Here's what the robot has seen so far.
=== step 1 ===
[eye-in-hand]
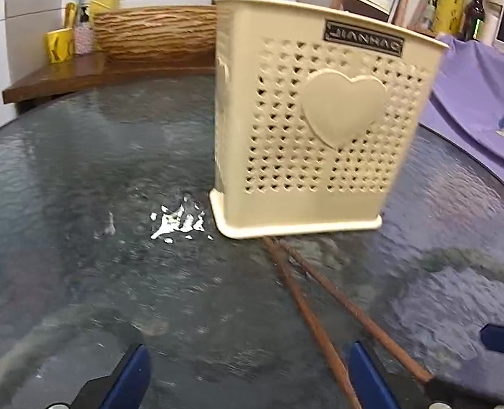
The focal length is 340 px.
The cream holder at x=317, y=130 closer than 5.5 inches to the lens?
no
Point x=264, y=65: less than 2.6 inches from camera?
no
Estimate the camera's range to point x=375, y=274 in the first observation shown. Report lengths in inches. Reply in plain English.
In camera coordinates, point x=375, y=274 in the first observation shown has a depth of 8.5 inches.
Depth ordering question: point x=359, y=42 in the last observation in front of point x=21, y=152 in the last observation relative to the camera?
yes
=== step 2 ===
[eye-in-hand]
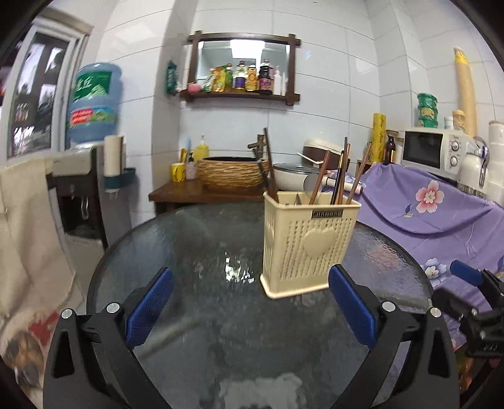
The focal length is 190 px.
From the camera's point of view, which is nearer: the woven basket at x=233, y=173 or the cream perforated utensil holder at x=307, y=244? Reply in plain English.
Comparing the woven basket at x=233, y=173 and the cream perforated utensil holder at x=307, y=244, the smaller distance from the camera belongs to the cream perforated utensil holder.
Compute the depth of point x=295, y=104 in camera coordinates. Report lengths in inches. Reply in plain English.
The depth of point x=295, y=104 is 44.6 inches.
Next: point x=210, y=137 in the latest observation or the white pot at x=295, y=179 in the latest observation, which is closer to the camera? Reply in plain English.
From the camera's viewpoint, the closer of point x=210, y=137 in the latest observation and the white pot at x=295, y=179 in the latest observation is the white pot at x=295, y=179 in the latest observation.
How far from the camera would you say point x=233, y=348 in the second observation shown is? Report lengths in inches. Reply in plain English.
From the lens, point x=233, y=348 in the second observation shown is about 7.7 inches away.
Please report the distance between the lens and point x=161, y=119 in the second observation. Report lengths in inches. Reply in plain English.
Point x=161, y=119 in the second observation sits 33.9 inches from the camera.
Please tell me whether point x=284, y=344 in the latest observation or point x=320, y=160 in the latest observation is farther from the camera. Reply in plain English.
Seen from the camera, of point x=284, y=344 in the latest observation and point x=320, y=160 in the latest observation the further one is point x=320, y=160 in the latest observation.
